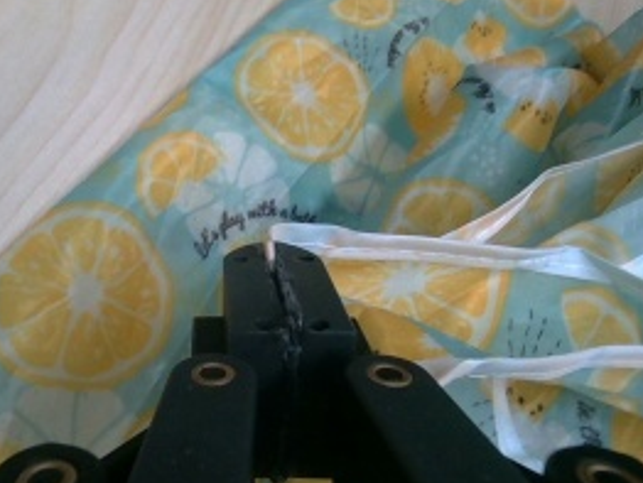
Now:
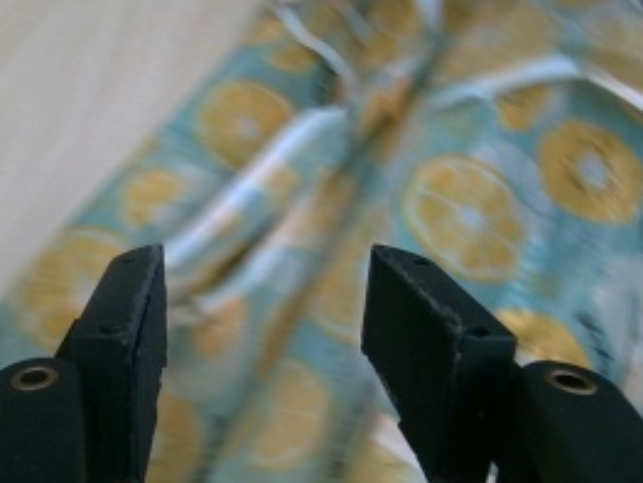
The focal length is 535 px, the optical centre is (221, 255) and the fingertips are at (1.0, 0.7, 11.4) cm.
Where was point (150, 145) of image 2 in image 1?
[179, 100]
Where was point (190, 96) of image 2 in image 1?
[231, 47]
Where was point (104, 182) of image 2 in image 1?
[114, 146]
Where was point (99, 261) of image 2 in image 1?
[104, 253]
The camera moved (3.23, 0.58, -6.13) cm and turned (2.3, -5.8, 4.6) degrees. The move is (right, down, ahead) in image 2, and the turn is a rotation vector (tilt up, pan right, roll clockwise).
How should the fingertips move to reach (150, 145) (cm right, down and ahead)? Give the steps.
Match in image 1: (179, 100)
Lens distortion: small
Corrected for the turn = (179, 100) rotated by (-2.3, 5.8, -4.6) degrees = (222, 125)
Parallax in x = 222 - 150 = 72 px
Pixels from centre = 222 - 221 = 1 px
Depth = (focal length * move right - pixels from centre * move ahead) / parallax = (535 * 3.23 - 1 * (-6.13)) / 72 = (1728.05 - (-6.13)) / 72 = 1734.18 / 72 = 24.1 cm
Right of the camera = (x - centre x) * depth / focal length = (150 - 221) * 24.1 / 535 = -3.2 cm
Down from the camera = (y - centre y) * depth / focal length = (145 - 255) * 24.1 / 535 = -5.0 cm
Offset = (right, down, depth) - fingertips = (-3.2, -5.0, 24.1) - (1.0, 0.7, 11.4) = (-4.2, -5.7, 12.7) cm
Between the fingers? no
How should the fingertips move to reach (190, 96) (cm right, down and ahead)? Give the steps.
Match in image 1: (231, 47)
Lens distortion: small
Corrected for the turn = (231, 47) rotated by (-2.3, 5.8, -4.6) degrees = (269, 68)
Parallax in x = 269 - 190 = 79 px
Pixels from centre = 269 - 221 = 48 px
Depth = (focal length * move right - pixels from centre * move ahead) / parallax = (535 * 3.23 - 48 * (-6.13)) / 79 = (1728.05 - (-294.24)) / 79 = 2022.29 / 79 = 25.6 cm
Right of the camera = (x - centre x) * depth / focal length = (190 - 221) * 25.6 / 535 = -1.5 cm
Down from the camera = (y - centre y) * depth / focal length = (96 - 255) * 25.6 / 535 = -7.6 cm
Offset = (right, down, depth) - fingertips = (-1.5, -7.6, 25.6) - (1.0, 0.7, 11.4) = (-2.5, -8.3, 14.2) cm
Between the fingers? no
